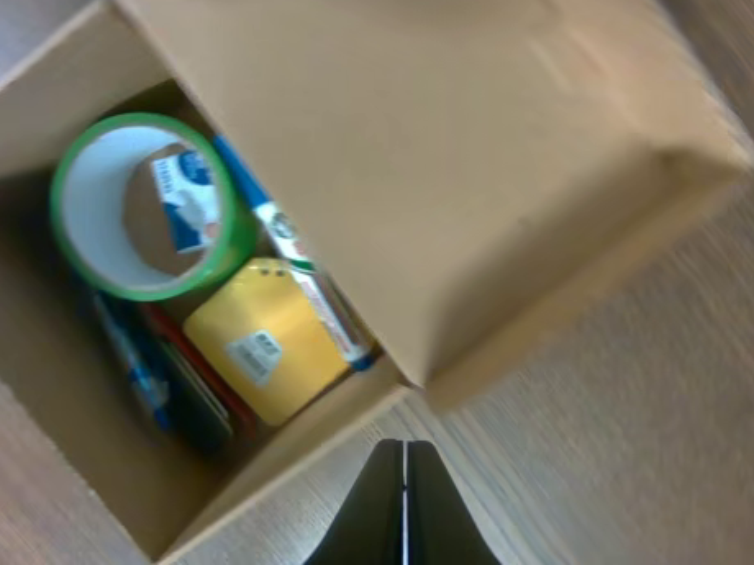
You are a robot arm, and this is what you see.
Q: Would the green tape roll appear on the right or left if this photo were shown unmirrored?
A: Left.
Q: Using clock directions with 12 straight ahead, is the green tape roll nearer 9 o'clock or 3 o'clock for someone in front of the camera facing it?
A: 3 o'clock.
